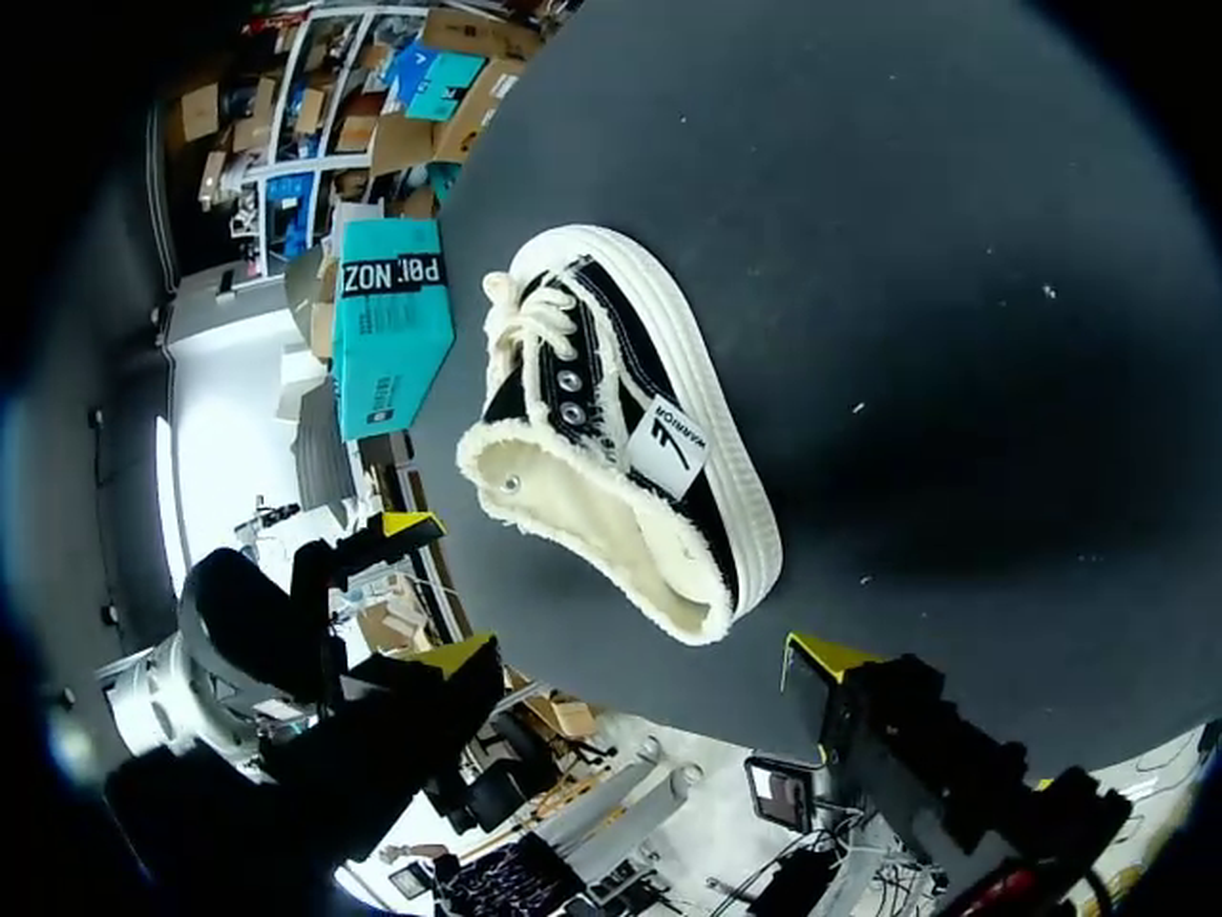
Question: Range to the shoe at pixel (611, 459) (cm)? Answer in a sentence.
Answer: The shoe at pixel (611, 459) sits 15.9cm from the camera.

Question: Would you say the shoe at pixel (611, 459) is wider than 20cm? True or false?
Answer: False.

Question: i need the depth for the teal shoebox at pixel (390, 325)
(Unit: cm) Answer in a sentence.
Answer: In camera coordinates, the teal shoebox at pixel (390, 325) has a depth of 38.2cm.

Question: Give an estimate of the distance between the teal shoebox at pixel (390, 325) and the shoe at pixel (611, 459). (Unit: cm) Answer in a sentence.
Answer: The segment joining the teal shoebox at pixel (390, 325) and the shoe at pixel (611, 459) has a length of 40.3cm.

